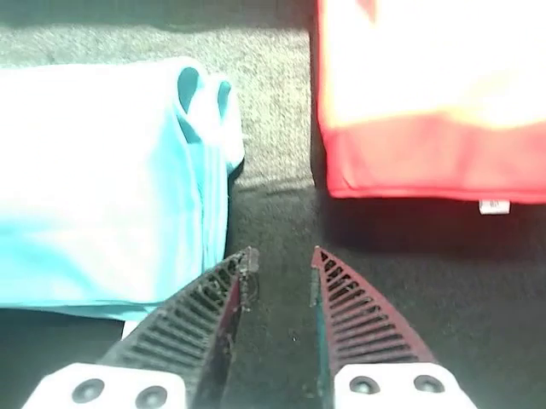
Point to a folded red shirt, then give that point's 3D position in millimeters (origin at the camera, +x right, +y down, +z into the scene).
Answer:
(426,94), at (69, -54, 187)

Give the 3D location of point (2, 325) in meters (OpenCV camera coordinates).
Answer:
(-0.157, 0.068, 0.215)

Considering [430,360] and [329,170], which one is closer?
[430,360]

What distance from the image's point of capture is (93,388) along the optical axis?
7.5cm

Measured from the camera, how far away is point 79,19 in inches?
9.61

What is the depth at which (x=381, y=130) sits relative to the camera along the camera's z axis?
18.5 cm

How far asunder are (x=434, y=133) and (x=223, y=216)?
11.7 centimetres

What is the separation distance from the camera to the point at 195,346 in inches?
3.58

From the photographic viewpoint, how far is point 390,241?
0.786ft

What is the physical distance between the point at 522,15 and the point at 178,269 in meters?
0.221

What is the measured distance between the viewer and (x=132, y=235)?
0.660 ft

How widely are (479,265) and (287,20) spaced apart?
201 mm

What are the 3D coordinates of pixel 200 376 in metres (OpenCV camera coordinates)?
(-0.018, 0.036, 0.082)

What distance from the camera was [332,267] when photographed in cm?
12.7

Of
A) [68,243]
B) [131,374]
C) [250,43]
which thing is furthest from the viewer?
[250,43]

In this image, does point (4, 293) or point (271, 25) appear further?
point (271, 25)

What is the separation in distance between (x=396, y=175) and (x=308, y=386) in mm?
132

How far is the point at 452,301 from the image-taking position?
0.780 ft

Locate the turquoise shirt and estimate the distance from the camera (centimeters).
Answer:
[94, 180], 20.0 centimeters
